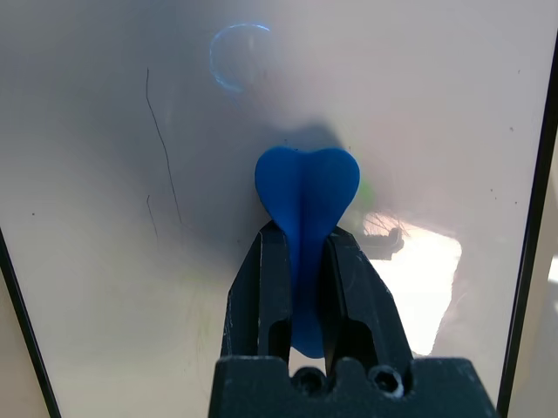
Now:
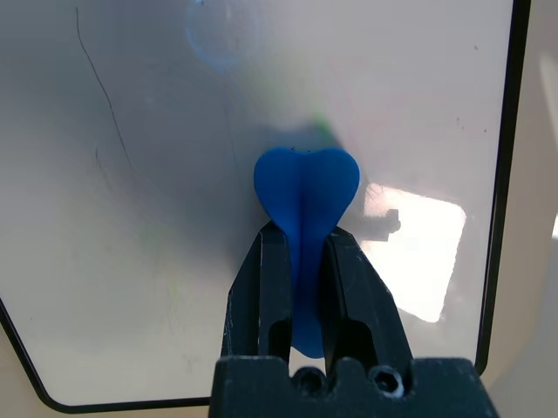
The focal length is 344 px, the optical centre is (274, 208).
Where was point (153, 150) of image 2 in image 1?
[196, 136]
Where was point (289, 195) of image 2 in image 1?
moved
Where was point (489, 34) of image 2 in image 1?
[531, 46]
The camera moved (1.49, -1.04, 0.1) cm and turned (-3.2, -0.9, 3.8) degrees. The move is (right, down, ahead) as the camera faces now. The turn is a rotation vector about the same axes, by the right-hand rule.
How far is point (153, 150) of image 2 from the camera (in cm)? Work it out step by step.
Match in image 1: (196, 136)
Lens distortion: small
Corrected for the turn = (196, 136) rotated by (3.2, 0.9, -3.8) degrees = (195, 121)
Disparity in x = 195 - 153 = 42 px
Pixels from centre = 195 - 274 = -79 px
Depth = (focal length * move right - pixels from centre * move ahead) / disparity = (344 * 1.49 - (-79) * 0.1) / 42 = (512.56 - (-7.9)) / 42 = 520.46 / 42 = 12.4 cm
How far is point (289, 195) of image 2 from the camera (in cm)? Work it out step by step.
Match in image 1: it moved, so can't triangulate
Depth ~ 10.6 cm
